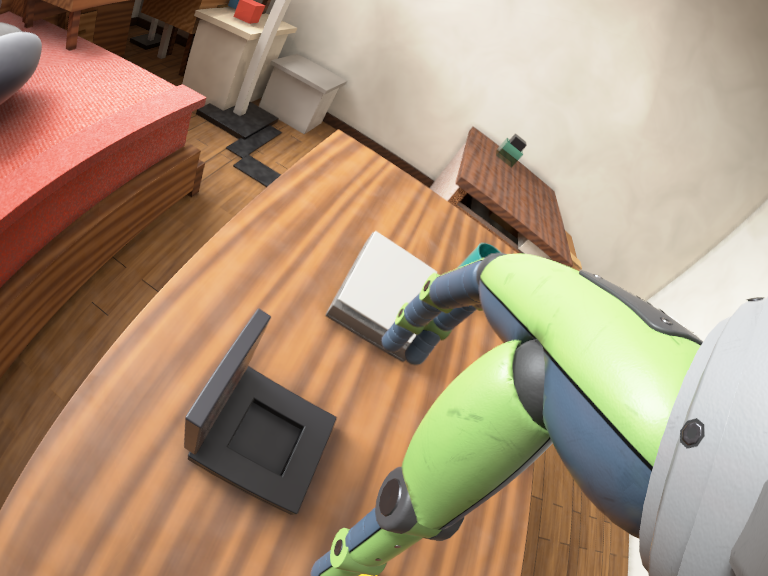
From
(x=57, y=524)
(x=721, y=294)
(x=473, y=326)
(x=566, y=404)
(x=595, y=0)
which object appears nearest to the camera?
(x=566, y=404)

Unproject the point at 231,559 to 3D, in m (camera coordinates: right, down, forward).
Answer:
(-0.170, 0.302, 0.307)

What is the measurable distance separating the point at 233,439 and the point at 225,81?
2183 mm

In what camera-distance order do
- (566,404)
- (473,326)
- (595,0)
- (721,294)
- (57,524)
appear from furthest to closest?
(721,294)
(595,0)
(473,326)
(57,524)
(566,404)

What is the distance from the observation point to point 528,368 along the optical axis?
75 mm

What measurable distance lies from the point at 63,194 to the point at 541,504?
2317 millimetres

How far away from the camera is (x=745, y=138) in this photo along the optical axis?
1572mm

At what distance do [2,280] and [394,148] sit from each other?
2.462m

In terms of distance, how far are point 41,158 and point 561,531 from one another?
8.508 feet

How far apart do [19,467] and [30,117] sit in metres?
1.093

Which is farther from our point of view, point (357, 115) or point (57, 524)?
point (357, 115)

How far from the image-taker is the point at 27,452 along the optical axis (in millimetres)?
654

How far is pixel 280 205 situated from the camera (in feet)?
2.191

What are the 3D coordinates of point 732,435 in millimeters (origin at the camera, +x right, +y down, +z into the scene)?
(40, 17, 26)

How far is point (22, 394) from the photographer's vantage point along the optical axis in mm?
730

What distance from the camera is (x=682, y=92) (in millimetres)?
1620

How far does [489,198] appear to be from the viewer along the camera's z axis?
166.3 cm

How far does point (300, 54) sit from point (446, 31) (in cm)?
104.9

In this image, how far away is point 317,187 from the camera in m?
0.755

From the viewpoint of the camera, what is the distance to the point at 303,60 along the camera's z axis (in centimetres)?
218.4

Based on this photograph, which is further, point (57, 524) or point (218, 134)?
point (218, 134)

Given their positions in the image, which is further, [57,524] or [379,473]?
[379,473]

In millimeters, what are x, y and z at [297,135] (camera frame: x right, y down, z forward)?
(-577, -1017, 2266)
